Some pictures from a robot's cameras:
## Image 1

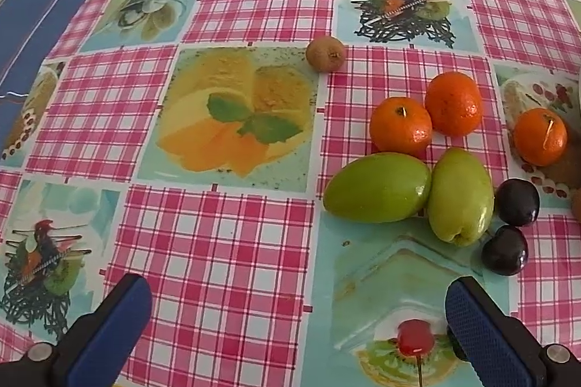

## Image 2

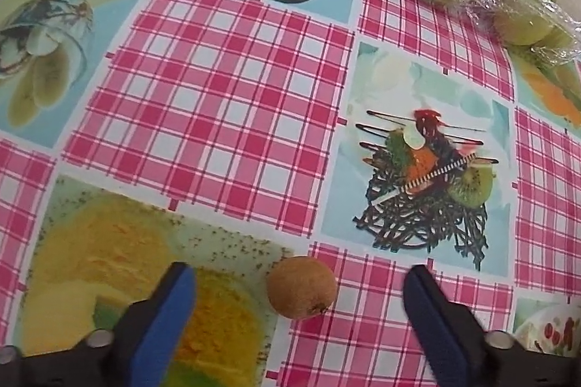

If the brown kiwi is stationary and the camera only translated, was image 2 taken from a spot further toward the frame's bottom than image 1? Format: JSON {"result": "no"}
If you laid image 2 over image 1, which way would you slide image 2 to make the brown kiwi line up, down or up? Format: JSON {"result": "up"}
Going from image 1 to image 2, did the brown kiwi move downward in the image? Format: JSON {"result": "yes"}
